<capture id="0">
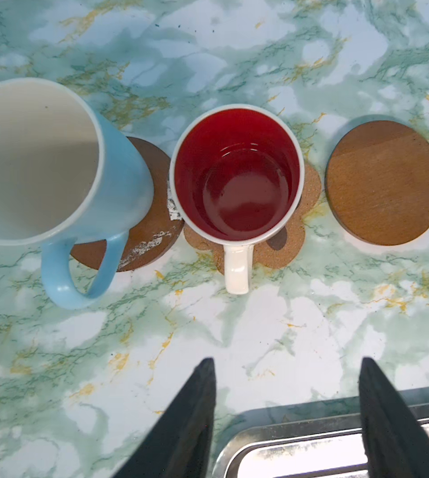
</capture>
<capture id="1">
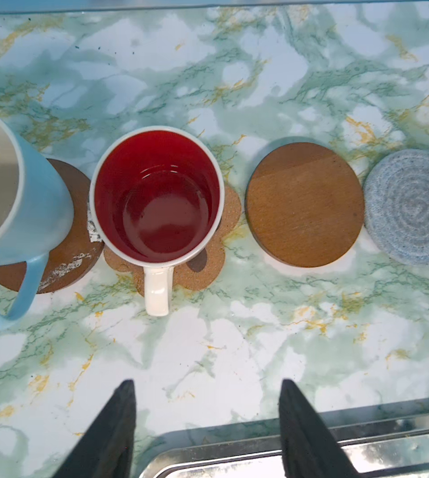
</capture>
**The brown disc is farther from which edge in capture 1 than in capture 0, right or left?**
Right.

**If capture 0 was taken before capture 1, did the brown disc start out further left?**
No.

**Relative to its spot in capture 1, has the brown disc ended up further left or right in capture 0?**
Right.

